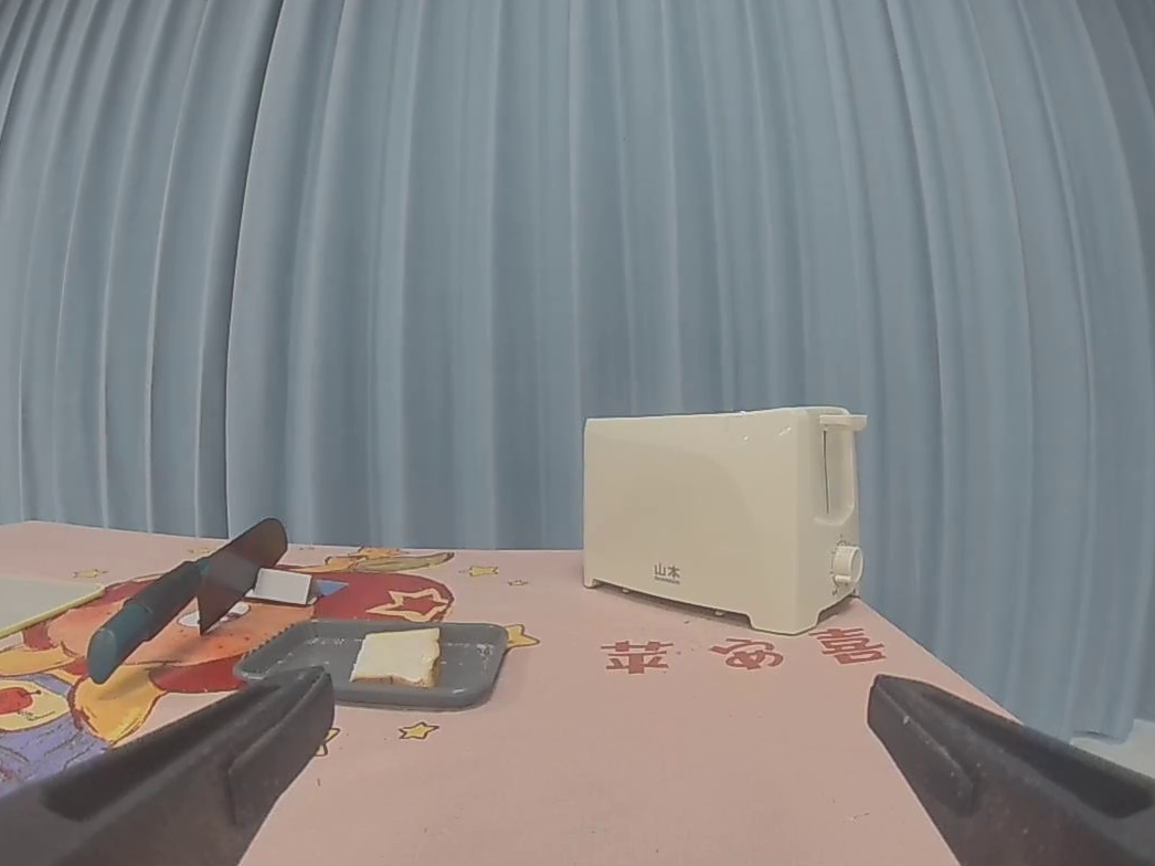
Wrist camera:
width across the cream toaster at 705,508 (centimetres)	15.0
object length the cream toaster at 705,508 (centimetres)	23.8
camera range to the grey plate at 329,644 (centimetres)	36.2
